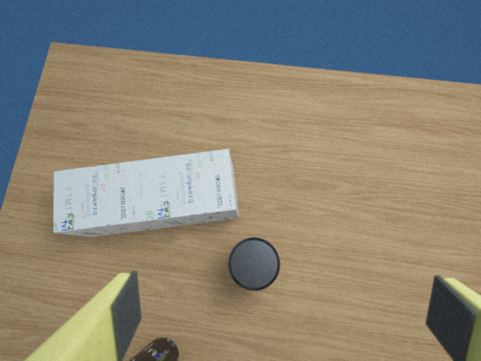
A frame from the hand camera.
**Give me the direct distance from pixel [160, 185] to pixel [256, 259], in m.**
0.165

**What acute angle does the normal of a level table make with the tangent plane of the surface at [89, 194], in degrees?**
90

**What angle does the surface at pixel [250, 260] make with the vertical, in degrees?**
90

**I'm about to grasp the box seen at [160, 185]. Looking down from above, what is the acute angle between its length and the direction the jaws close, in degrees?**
8

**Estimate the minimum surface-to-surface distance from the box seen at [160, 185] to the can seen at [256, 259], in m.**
0.042

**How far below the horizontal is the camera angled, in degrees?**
77

